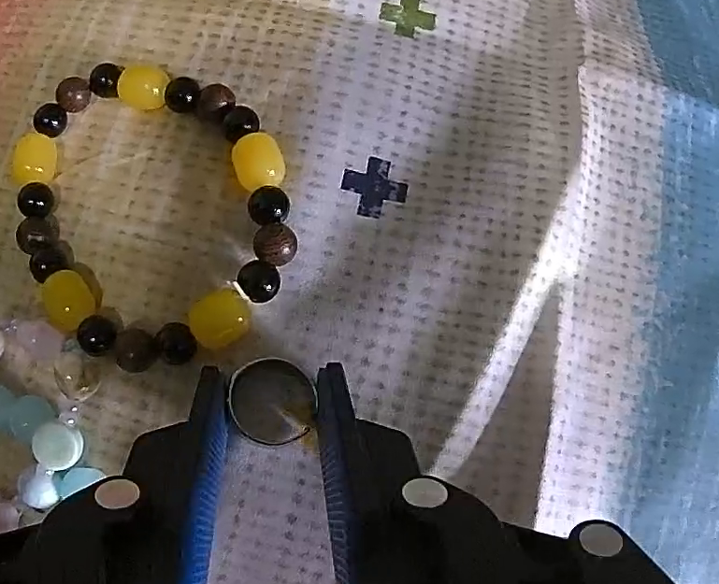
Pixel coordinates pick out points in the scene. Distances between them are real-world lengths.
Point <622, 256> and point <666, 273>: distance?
1.5 cm.
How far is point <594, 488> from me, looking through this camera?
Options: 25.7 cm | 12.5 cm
12.5 cm
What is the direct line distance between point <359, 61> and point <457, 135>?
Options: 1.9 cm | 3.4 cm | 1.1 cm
3.4 cm
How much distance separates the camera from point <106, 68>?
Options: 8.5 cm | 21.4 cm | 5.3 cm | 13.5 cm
13.5 cm
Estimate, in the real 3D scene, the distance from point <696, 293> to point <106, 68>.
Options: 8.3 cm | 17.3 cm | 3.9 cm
17.3 cm
